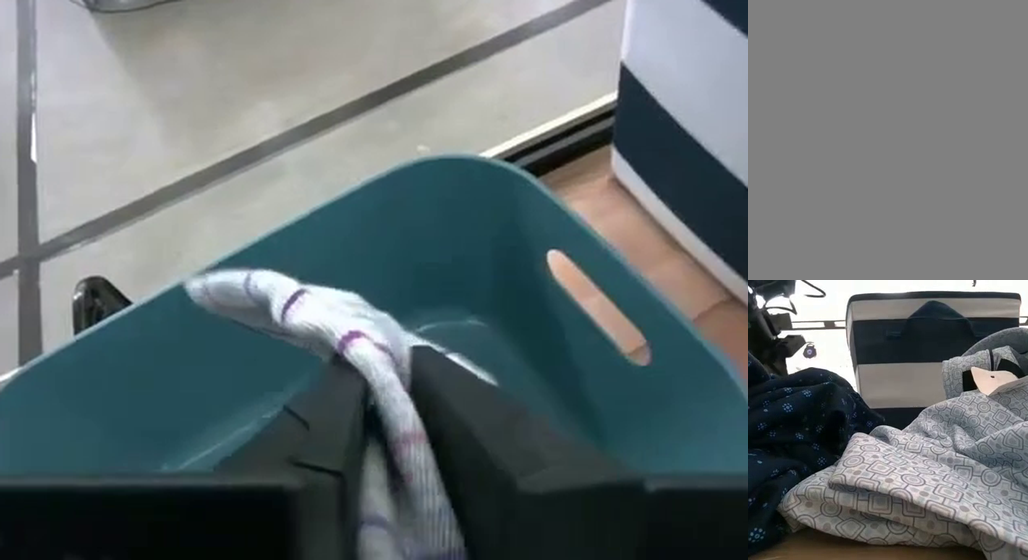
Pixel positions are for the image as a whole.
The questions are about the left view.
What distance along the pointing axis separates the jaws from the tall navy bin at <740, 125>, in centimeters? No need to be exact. about 14 cm
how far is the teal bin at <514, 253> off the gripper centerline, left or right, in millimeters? right by 78 mm
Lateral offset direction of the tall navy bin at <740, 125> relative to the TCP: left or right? right
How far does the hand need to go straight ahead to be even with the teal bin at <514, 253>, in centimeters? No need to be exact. about 16 cm
